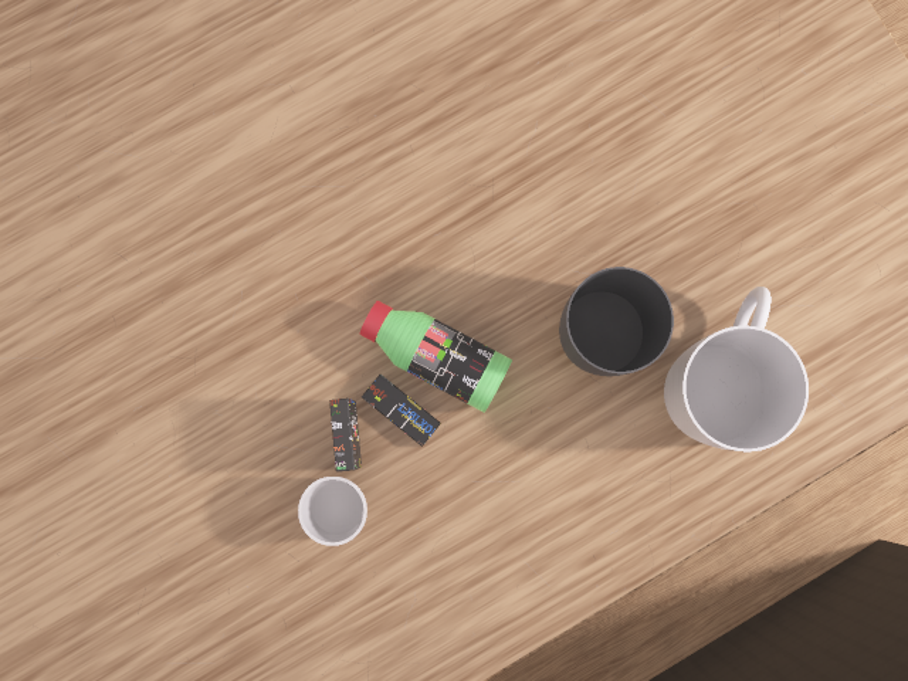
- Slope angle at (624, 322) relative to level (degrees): 0
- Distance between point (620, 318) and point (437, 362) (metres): 0.155
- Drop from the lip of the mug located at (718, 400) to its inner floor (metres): 0.086
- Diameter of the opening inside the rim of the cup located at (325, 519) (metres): 0.046
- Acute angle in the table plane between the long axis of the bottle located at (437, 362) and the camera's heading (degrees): 67
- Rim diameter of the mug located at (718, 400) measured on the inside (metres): 0.085
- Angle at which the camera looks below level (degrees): 85
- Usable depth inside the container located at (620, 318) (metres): 0.088
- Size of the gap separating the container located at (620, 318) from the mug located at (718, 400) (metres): 0.018
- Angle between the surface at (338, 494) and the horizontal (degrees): 0
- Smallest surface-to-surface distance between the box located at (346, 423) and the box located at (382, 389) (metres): 0.006
